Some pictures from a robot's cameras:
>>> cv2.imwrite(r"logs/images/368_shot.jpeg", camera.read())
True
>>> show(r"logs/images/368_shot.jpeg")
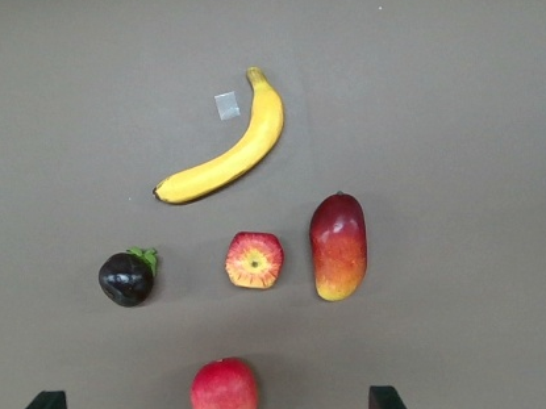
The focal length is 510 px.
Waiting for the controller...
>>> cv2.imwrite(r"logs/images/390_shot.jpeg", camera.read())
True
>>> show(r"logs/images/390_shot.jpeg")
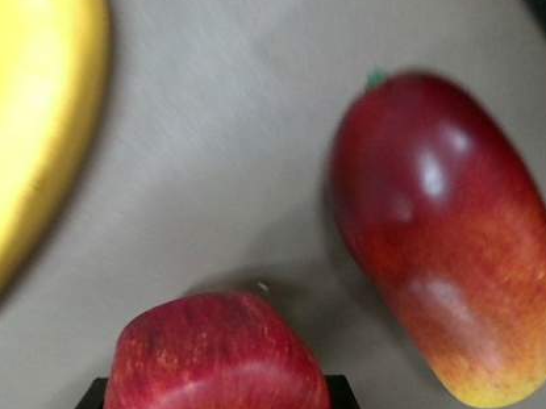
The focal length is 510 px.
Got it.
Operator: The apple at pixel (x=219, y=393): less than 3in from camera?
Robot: nope
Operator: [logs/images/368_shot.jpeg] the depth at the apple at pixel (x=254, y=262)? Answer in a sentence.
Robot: The distance between the lens and the apple at pixel (x=254, y=262) is 21.9in.
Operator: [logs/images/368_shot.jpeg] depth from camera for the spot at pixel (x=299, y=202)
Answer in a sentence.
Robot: Along the camera's viewing axis, the spot at pixel (x=299, y=202) is 24.1in out.
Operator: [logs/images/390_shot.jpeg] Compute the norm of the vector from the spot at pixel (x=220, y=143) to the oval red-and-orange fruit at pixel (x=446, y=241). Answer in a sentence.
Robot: The distance from the spot at pixel (x=220, y=143) to the oval red-and-orange fruit at pixel (x=446, y=241) is 3.6in.
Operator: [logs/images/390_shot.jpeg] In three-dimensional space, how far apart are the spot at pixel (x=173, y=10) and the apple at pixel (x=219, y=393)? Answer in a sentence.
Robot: Measured point to point, the spot at pixel (x=173, y=10) and the apple at pixel (x=219, y=393) are 5.5in apart.
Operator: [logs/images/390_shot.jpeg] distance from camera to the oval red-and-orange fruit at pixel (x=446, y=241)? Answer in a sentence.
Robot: The distance between the lens and the oval red-and-orange fruit at pixel (x=446, y=241) is 6.1in.
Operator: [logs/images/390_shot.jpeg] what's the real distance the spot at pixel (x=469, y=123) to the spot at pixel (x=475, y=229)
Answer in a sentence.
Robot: The spot at pixel (x=469, y=123) and the spot at pixel (x=475, y=229) are 1.3in apart.
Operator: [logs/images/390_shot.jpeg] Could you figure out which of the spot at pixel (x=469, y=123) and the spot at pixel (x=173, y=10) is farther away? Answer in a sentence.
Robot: Of the pair the spot at pixel (x=469, y=123) and the spot at pixel (x=173, y=10), the one farther out is the spot at pixel (x=173, y=10).
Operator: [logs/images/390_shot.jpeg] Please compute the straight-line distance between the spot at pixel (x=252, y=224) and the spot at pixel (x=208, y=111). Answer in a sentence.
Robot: The distance from the spot at pixel (x=252, y=224) to the spot at pixel (x=208, y=111) is 1.9in.
